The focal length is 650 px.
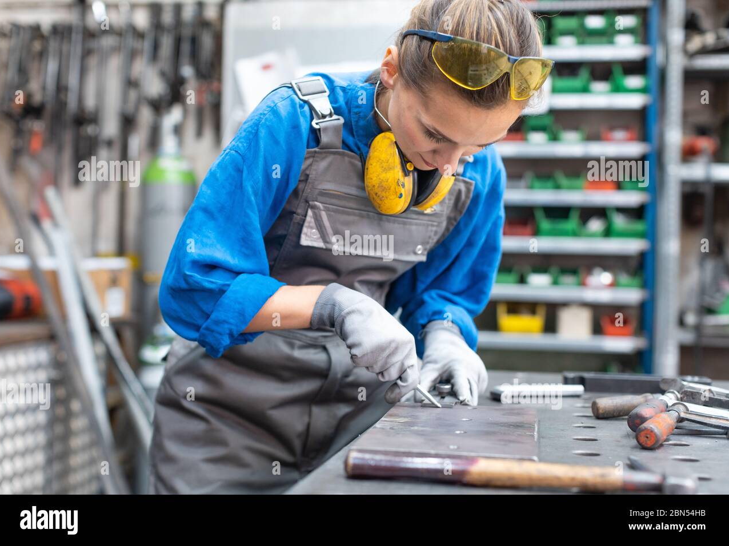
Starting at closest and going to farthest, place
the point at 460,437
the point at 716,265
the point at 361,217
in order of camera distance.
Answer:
the point at 460,437 → the point at 361,217 → the point at 716,265

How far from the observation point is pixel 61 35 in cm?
380

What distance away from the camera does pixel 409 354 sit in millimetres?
1051

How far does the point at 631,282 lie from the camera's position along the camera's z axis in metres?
3.39

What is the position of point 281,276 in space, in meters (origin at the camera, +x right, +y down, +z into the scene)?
(-0.16, 0.01, 1.24)

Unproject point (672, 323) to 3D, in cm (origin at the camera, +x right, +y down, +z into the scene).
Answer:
(160, 26, 337)

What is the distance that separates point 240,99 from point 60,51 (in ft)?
4.44

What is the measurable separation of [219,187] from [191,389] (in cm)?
42

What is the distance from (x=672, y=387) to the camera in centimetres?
118

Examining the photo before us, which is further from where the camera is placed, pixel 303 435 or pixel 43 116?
pixel 43 116

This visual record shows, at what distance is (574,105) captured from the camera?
344 cm

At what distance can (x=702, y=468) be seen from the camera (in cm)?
77

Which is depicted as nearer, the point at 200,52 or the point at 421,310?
the point at 421,310

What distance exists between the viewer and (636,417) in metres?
0.90

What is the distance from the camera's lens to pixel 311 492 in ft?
2.10

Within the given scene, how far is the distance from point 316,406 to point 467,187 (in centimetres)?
53

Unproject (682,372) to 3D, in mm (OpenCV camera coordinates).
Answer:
(1889, 591, 3849)

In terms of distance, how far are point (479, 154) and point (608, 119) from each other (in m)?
2.87

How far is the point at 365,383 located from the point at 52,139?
325 centimetres

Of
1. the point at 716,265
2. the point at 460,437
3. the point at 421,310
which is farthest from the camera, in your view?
the point at 716,265

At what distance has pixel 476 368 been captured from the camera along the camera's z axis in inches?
50.7

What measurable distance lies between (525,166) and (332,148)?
307cm

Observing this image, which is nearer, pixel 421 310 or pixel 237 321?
pixel 237 321
